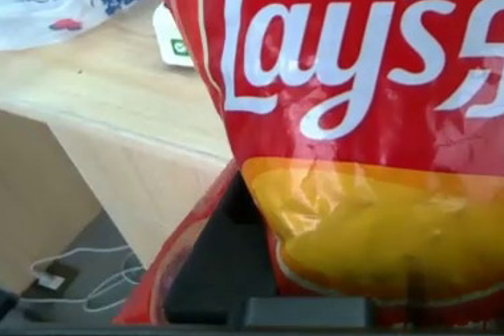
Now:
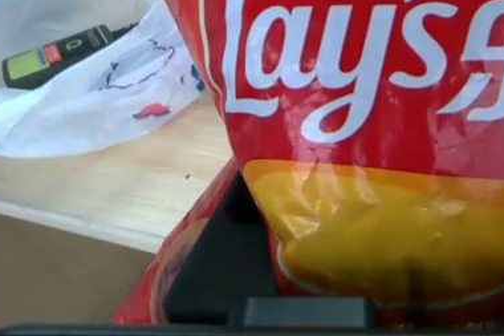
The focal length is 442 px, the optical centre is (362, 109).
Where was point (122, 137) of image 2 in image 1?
[39, 42]
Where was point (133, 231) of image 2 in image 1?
[26, 104]
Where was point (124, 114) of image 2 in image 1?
[41, 24]
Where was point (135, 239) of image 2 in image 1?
[27, 109]
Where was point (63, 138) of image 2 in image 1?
out of view
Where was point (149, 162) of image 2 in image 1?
[54, 61]
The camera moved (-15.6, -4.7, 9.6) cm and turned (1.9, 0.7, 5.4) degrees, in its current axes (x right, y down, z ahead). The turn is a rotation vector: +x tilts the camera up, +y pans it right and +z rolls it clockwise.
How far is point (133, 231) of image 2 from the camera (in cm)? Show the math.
In image 1: (26, 104)
Lens distortion: small
With the camera's turn undone = (26, 104) rotated by (-1.9, -0.7, -5.4) degrees = (19, 151)
Disparity in x = 19 - 133 = -114 px
Pixels from centre = 19 - 362 = -343 px
Depth = (focal length * move right - pixels from centre * move ahead) / disparity = (442 * (-15.6) - (-343) * 9.6) / (-114) = (-6895.2 - (-3292.8)) / (-114) = -3602.4 / (-114) = 31.6 cm
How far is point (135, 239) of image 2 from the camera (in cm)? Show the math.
In image 1: (27, 109)
Lens distortion: small
With the camera's turn undone = (27, 109) rotated by (-1.9, -0.7, -5.4) degrees = (20, 156)
Disparity in x = 20 - 135 = -115 px
Pixels from centre = 20 - 362 = -342 px
Depth = (focal length * move right - pixels from centre * move ahead) / disparity = (442 * (-15.6) - (-342) * 9.6) / (-115) = (-6895.2 - (-3283.2)) / (-115) = -3612 / (-115) = 31.4 cm
